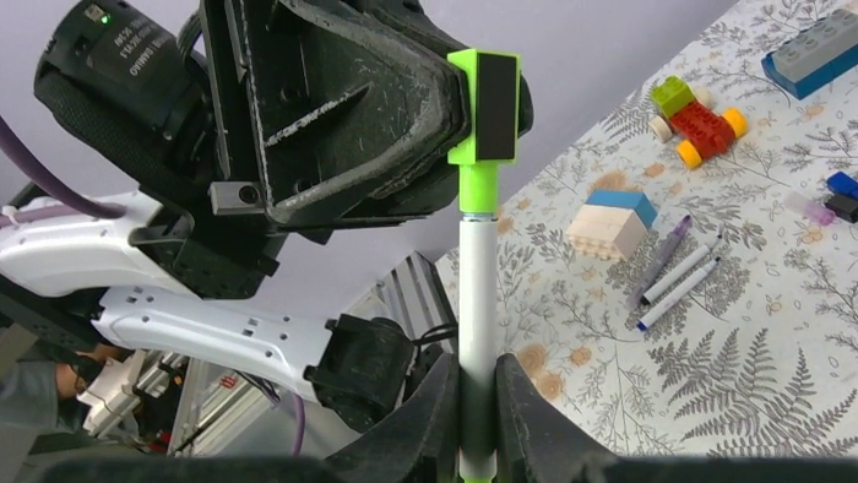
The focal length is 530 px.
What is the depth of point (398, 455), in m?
0.078
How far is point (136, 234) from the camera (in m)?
0.304
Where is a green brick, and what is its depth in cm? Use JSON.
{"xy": [672, 97], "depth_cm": 52.5}
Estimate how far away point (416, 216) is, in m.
0.182
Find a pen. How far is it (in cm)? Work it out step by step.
Pixel: (664, 254)
Edge pixels: (628, 309), (689, 216)
Apparent span = √((689 − 628)² + (309 − 216)²) = 111 px
Physical span ≈ 10.3 cm
Depth = focal length × physical span / apparent span = 530 × 10.3 / 111 = 49.2 cm
